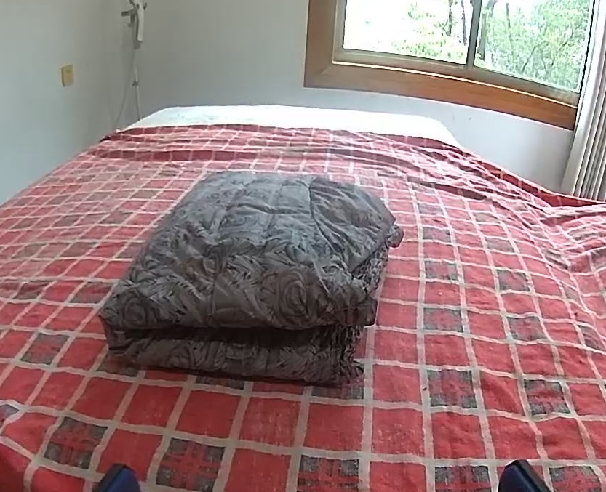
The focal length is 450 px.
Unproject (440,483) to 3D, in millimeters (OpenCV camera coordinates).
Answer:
(93, 157, 259)

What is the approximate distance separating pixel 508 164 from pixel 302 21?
4.271ft

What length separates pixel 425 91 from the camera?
7.064 feet

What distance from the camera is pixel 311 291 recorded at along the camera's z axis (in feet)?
1.042

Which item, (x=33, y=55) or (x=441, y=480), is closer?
(x=441, y=480)

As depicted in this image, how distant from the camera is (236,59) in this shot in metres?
2.136

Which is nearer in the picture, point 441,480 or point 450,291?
point 441,480

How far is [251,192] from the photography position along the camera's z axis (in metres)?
0.448

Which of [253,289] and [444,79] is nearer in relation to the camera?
[253,289]

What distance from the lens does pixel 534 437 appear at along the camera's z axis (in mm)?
291

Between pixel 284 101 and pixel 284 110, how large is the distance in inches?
32.99

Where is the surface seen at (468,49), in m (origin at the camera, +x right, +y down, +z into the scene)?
(0.852, -1.094, 2.129)

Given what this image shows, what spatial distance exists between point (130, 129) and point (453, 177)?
2.936ft

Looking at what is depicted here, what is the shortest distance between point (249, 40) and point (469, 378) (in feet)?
7.013

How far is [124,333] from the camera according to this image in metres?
0.335

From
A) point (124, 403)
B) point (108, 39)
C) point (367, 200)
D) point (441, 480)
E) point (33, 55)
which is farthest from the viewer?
point (108, 39)

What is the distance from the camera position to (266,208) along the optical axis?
1.362ft

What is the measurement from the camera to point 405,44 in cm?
216.4

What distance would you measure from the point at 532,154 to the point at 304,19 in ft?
4.511

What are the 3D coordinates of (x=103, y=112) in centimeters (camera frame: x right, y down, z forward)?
(-99.1, -71.5, 203.9)

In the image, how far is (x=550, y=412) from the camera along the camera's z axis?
1.035ft

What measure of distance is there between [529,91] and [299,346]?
2381 millimetres

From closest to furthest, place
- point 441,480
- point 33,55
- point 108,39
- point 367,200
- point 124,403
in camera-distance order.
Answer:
point 441,480 → point 124,403 → point 367,200 → point 33,55 → point 108,39
